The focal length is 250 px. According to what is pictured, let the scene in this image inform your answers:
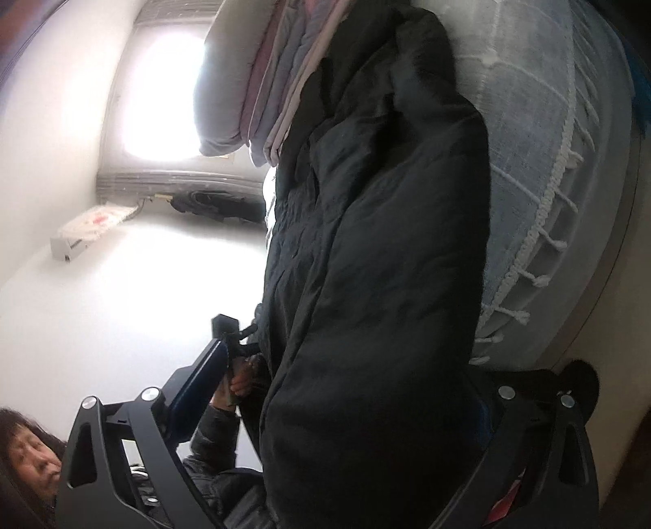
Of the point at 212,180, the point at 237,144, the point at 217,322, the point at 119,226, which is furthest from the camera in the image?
the point at 212,180

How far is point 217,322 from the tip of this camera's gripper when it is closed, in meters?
0.508

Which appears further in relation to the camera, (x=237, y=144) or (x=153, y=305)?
(x=153, y=305)

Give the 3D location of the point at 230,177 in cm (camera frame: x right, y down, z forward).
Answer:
(-107.7, -105.0, 247.4)

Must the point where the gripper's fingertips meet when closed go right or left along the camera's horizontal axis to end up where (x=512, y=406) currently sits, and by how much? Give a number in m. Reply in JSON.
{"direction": "right", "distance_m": 0.061}

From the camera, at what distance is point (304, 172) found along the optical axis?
44.5cm

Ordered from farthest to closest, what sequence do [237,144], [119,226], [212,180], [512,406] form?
1. [212,180]
2. [119,226]
3. [237,144]
4. [512,406]

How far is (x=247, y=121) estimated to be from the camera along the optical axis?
78.3 cm

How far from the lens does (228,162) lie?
242.5cm

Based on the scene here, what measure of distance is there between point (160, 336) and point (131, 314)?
253 mm

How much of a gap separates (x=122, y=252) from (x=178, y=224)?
2.614ft

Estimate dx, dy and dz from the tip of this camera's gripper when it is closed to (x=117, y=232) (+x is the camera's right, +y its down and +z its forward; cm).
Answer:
(-187.9, -39.4, 150.1)

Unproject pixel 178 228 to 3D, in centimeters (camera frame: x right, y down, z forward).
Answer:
(-147.3, -43.4, 213.2)

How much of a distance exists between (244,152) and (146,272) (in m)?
1.699

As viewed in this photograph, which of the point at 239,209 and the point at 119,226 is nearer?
the point at 119,226

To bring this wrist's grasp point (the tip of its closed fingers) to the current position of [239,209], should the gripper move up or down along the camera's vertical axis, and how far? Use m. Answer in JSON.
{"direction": "up", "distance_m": 0.721}

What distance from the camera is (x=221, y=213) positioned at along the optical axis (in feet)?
8.129

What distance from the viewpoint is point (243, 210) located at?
8.494 ft

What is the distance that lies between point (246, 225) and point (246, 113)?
2104 mm

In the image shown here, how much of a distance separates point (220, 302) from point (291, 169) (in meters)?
1.329

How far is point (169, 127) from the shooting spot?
6.168 feet

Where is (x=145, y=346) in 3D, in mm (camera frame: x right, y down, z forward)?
(-975, 394, 1033)

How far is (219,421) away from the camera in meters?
0.465

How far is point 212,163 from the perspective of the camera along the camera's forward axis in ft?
7.627

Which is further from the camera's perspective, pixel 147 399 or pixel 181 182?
pixel 181 182

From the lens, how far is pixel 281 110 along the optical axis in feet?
2.498

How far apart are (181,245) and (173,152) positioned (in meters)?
1.060
